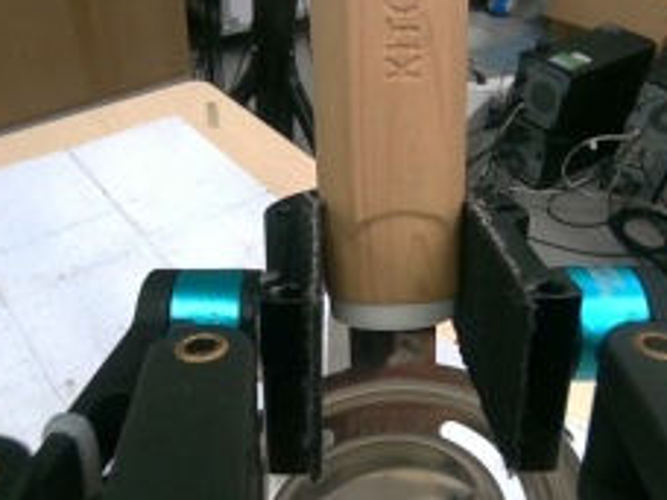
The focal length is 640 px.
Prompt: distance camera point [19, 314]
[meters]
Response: Close to 0.498 m.

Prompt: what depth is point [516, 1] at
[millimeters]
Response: Looks like 2871 mm.

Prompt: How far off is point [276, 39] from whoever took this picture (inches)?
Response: Roughly 59.0 in from the viewpoint.

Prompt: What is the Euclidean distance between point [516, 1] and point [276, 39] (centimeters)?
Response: I get 179.9 cm.

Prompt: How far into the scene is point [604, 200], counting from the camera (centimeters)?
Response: About 176.9 cm.

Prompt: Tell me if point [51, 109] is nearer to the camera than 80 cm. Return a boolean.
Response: False

